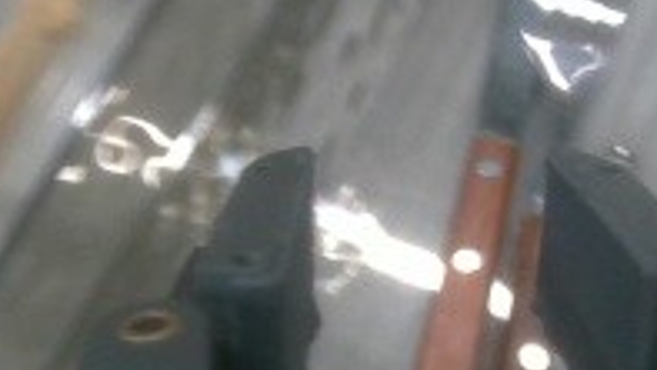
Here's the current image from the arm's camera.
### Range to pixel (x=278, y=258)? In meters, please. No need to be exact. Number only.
0.08

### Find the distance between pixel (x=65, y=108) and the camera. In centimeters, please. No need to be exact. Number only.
25

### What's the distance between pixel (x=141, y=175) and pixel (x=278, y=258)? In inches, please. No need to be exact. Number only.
4

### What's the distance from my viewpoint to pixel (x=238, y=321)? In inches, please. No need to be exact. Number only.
3

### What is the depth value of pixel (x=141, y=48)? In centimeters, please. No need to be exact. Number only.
16

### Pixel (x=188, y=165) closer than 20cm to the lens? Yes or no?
Yes

